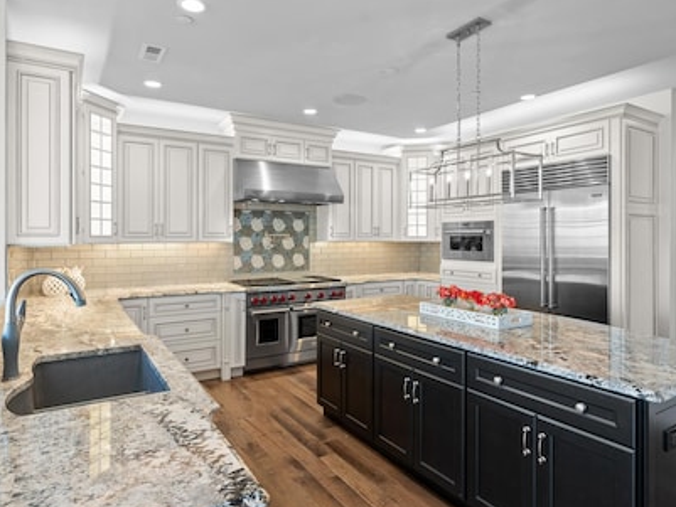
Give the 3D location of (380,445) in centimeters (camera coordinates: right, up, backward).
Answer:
(27, -124, -295)

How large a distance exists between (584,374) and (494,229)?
3.32 m

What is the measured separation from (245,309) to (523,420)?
3.17 m

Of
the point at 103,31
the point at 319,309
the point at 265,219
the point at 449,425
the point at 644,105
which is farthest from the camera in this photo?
the point at 265,219

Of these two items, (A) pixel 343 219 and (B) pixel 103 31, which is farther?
(A) pixel 343 219

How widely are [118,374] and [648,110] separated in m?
4.84

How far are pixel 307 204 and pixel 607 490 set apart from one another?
174 inches

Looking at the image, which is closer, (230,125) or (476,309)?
(476,309)

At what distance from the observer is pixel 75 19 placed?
8.82ft

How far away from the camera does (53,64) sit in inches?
110

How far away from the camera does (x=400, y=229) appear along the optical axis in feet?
20.3

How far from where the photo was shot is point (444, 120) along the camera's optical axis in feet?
16.7

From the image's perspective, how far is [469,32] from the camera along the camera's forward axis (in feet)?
9.37

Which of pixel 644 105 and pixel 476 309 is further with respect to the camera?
pixel 644 105

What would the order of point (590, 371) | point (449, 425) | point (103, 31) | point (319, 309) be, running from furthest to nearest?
1. point (319, 309)
2. point (103, 31)
3. point (449, 425)
4. point (590, 371)

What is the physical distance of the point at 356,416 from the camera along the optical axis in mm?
3192

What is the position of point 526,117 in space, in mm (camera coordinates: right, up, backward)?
(2148, 1563, -5090)

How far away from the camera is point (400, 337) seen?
2735 millimetres

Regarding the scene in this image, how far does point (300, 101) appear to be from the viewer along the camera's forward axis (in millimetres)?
4373

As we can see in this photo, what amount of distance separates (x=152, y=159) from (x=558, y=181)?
157 inches

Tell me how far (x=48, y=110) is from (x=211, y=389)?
274cm

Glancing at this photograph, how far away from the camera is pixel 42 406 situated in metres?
1.86

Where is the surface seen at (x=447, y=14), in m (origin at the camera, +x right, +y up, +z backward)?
(0.65, 1.43, -2.64)
